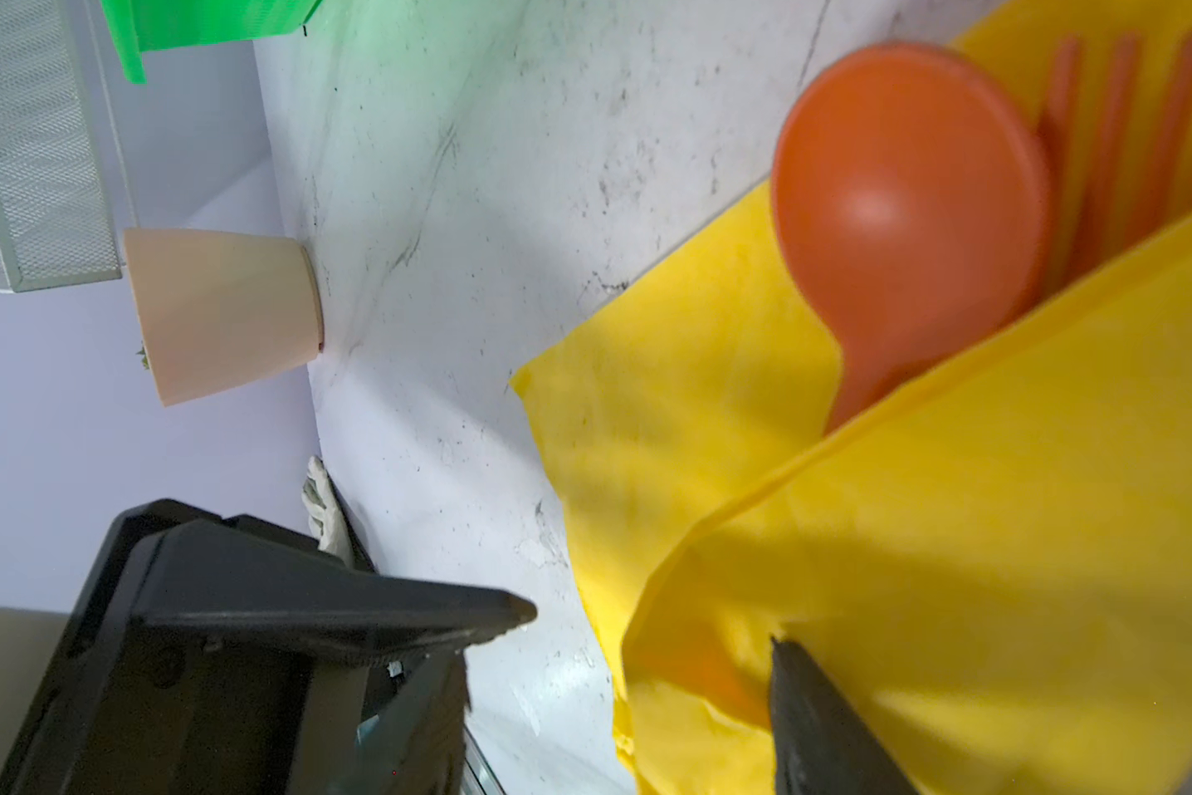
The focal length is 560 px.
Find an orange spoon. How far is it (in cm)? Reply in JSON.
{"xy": [914, 212], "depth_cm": 7.6}
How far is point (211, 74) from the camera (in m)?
0.548
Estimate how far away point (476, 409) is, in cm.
24.5
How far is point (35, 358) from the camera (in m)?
0.506
